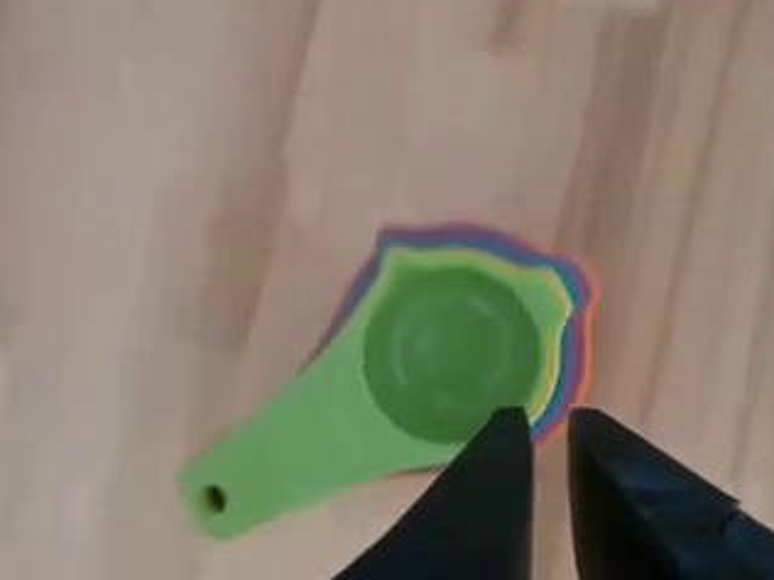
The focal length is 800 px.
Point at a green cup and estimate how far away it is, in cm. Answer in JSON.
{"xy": [427, 346], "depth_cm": 25.7}
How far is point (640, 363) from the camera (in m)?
0.317
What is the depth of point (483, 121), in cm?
31.6
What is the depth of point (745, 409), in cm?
31.7
